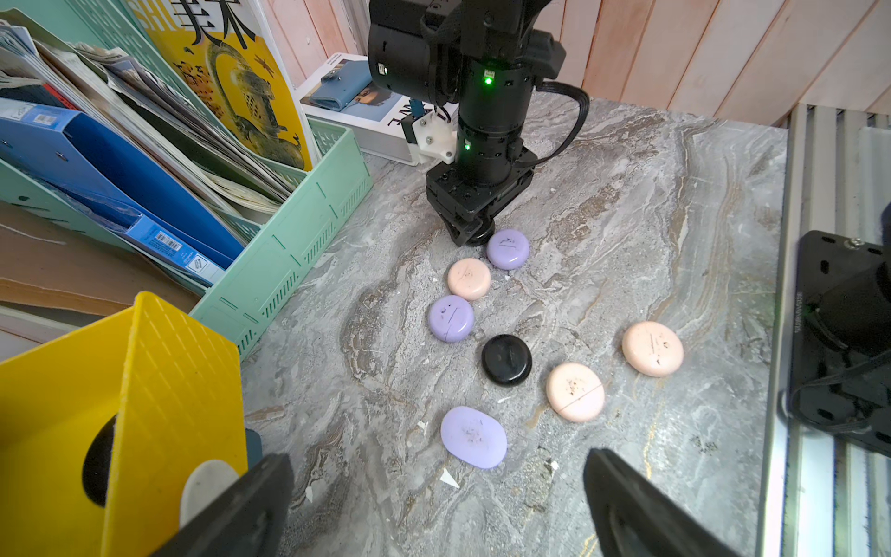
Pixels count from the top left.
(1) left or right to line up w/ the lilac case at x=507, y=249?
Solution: right
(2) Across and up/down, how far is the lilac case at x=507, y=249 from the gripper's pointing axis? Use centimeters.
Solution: right 8.0 / down 4.1
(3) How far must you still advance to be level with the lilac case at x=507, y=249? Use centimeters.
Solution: 27.6
